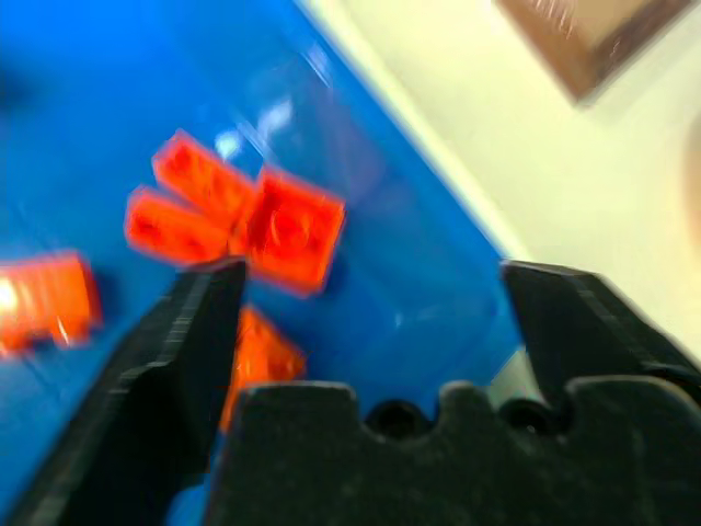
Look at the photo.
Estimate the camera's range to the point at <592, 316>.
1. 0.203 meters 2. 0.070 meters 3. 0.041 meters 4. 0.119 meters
2. 0.070 meters
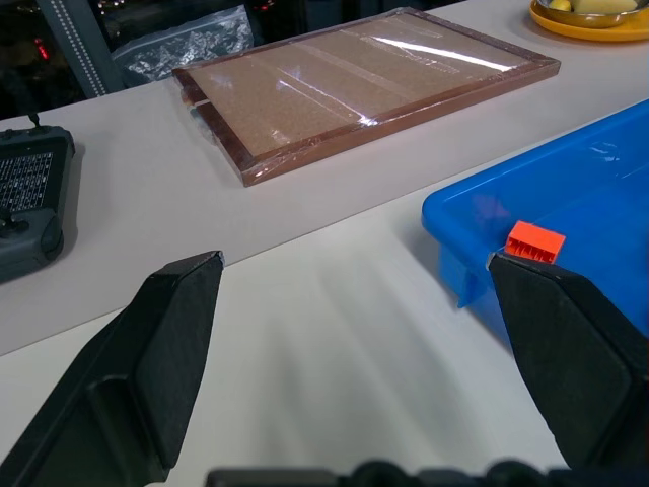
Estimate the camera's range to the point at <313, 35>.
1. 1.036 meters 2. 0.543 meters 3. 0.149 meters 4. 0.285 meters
2. 0.543 meters
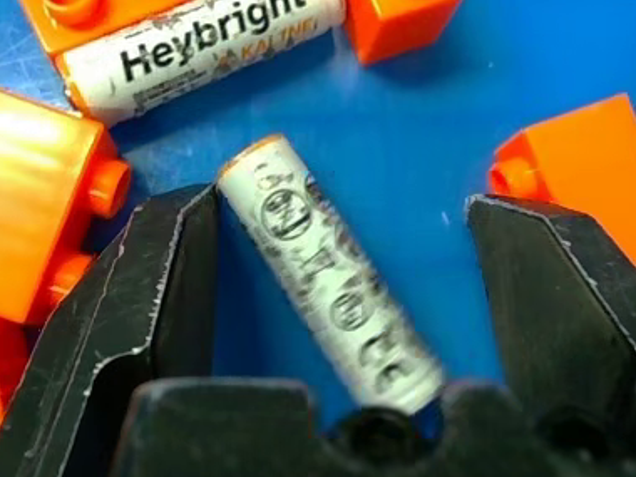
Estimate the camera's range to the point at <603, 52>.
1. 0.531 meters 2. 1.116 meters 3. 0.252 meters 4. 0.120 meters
4. 0.120 meters
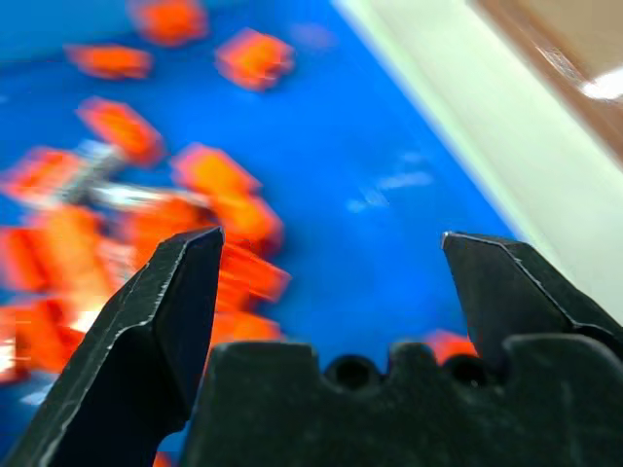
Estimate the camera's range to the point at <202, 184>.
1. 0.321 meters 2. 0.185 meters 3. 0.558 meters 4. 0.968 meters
2. 0.185 meters
